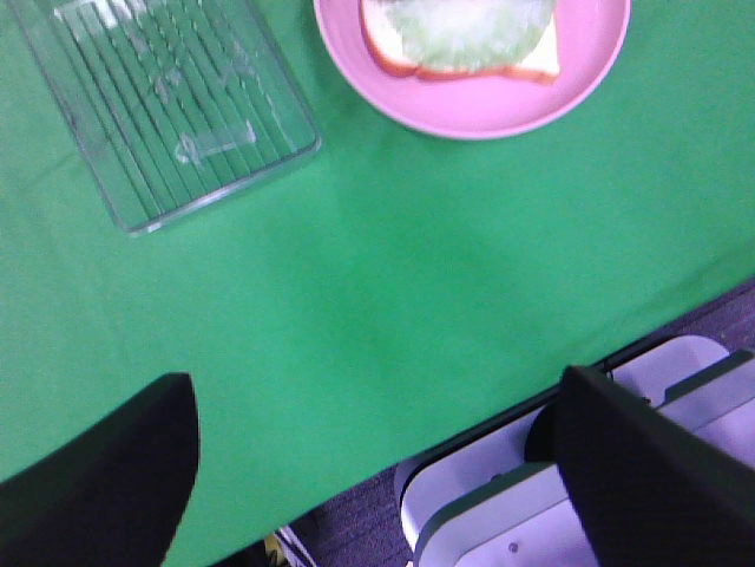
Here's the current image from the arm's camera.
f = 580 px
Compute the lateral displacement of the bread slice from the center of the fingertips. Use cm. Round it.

right 1 centimeter

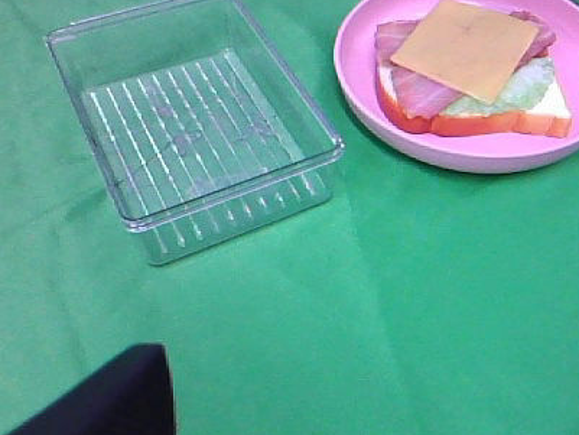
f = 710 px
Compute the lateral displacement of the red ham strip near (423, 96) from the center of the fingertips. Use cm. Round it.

right 3 centimeters

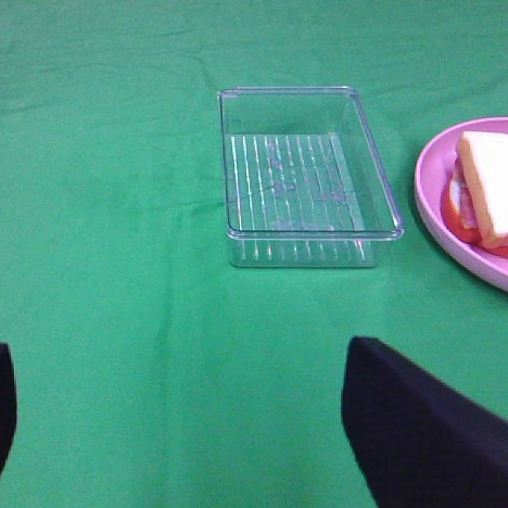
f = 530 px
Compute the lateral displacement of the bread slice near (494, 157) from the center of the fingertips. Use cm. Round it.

right 27 centimeters

